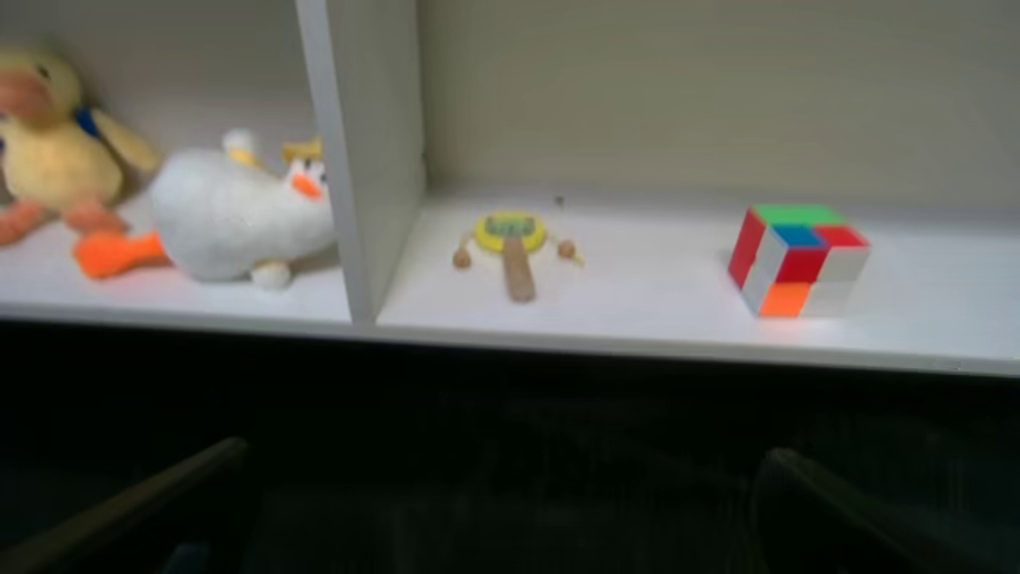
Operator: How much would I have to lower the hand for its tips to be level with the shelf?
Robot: 11.2 cm.
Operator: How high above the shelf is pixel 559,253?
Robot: 0.0 cm.
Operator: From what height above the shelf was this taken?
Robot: 19.6 cm.
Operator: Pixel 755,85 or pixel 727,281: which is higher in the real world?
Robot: Pixel 755,85.
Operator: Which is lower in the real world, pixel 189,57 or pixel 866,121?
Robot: Pixel 866,121.
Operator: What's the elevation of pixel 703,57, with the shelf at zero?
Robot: 10.7 cm.
